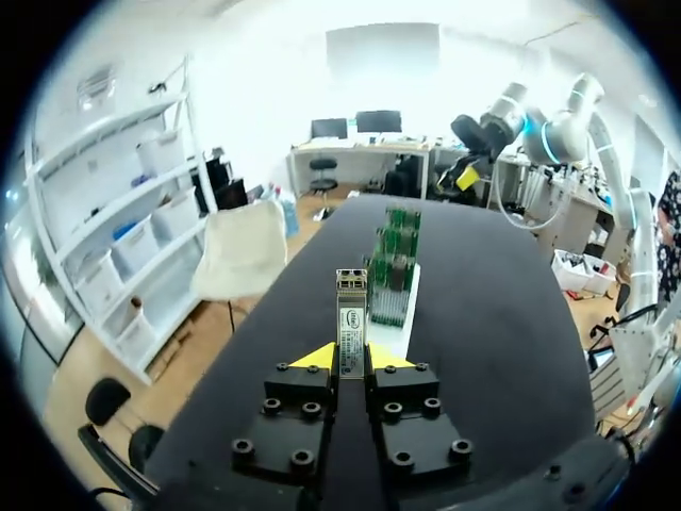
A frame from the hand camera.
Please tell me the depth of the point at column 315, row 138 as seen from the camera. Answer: ~302.0cm
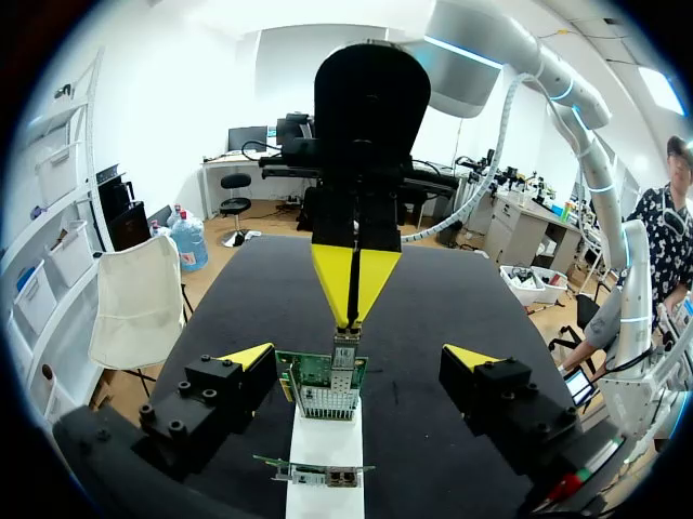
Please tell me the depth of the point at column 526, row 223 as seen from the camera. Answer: ~144.9cm
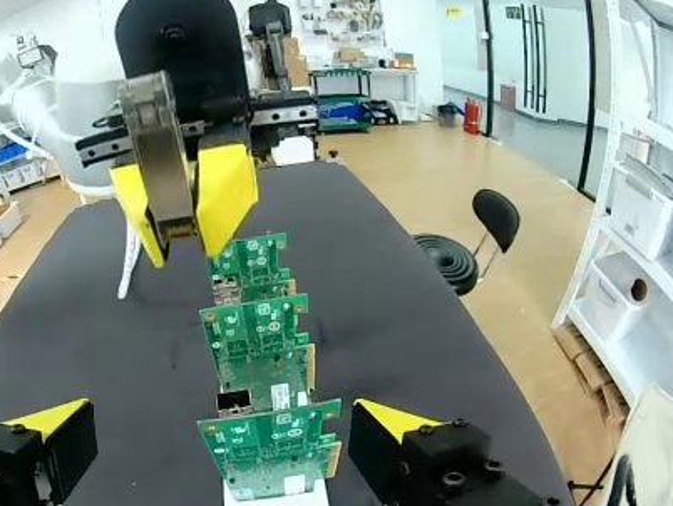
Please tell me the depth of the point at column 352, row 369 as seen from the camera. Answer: ~33.8cm
